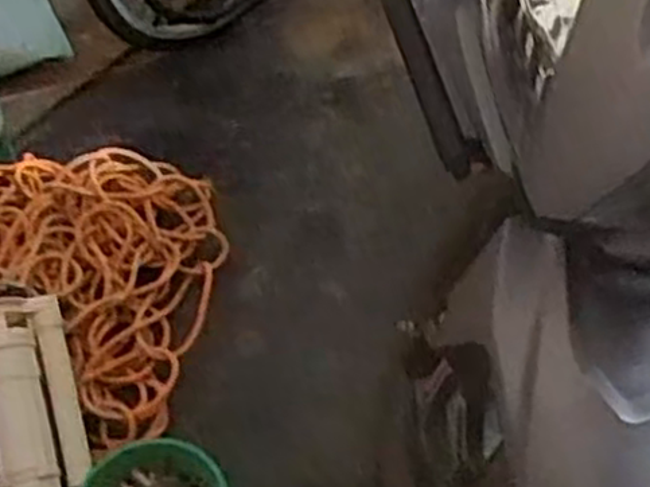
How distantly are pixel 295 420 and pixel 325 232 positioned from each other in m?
0.28

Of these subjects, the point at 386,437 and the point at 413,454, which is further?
the point at 386,437

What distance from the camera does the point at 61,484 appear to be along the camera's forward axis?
3.710ft

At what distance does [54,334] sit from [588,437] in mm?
663

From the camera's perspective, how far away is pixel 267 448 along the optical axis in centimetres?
125.8

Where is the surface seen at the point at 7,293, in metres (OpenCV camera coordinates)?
(-0.373, 0.059, 1.176)

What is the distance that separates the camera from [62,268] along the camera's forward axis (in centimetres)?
128.9

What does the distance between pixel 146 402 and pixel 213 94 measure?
0.55 metres

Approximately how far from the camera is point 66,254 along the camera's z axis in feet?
4.29

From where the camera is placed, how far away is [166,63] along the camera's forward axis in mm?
1583

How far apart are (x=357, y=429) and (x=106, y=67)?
0.75 meters

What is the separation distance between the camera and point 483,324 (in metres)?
0.87

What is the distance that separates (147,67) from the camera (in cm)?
157.3

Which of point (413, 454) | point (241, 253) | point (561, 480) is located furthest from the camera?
point (241, 253)

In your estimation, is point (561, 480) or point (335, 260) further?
point (335, 260)

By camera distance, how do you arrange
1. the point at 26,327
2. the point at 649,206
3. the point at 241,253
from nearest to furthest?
the point at 649,206 → the point at 26,327 → the point at 241,253

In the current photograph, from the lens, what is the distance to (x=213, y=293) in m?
1.34

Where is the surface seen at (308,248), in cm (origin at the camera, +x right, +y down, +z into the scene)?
(-2.2, 0.7, 139.0)

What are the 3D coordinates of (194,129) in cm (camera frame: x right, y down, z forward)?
(-19.6, -17.1, 150.5)

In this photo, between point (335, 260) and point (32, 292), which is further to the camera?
point (335, 260)

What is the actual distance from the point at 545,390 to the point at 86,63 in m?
1.06

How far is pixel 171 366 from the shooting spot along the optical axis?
4.169ft

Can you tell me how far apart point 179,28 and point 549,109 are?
99.0cm
